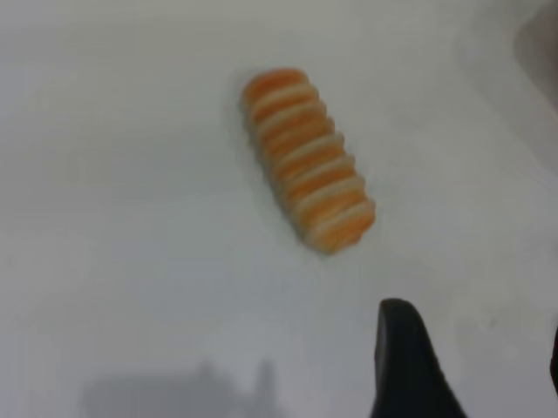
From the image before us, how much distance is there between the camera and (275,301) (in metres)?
0.350

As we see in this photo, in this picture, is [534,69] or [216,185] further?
[534,69]

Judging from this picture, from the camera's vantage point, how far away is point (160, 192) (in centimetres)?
36.0

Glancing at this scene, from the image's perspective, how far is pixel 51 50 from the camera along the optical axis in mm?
380

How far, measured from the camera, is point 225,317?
33.9 cm

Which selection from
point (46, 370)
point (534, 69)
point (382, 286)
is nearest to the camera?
point (46, 370)

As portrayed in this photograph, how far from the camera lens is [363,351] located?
349 millimetres

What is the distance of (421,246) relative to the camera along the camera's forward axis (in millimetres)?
386

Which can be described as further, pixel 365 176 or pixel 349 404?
pixel 365 176

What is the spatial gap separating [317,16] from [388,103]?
94 millimetres

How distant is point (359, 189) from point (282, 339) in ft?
0.361

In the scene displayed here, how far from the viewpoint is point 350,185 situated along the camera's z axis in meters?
0.351

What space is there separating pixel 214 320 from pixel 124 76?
187mm

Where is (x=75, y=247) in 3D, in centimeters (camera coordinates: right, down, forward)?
(-13.1, 2.1, 33.6)

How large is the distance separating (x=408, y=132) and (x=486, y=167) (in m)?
0.067

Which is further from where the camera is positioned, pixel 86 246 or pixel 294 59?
pixel 294 59

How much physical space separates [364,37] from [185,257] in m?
0.239

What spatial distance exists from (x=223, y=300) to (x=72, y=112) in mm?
165

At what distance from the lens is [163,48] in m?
0.400

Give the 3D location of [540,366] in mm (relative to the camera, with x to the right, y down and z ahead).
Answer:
(176, 104, 371)

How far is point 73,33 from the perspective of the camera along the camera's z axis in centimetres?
38.8

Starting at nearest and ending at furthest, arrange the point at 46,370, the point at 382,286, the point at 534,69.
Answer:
the point at 46,370 → the point at 382,286 → the point at 534,69

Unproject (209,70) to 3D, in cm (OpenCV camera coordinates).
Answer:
(-5.6, -10.8, 40.1)
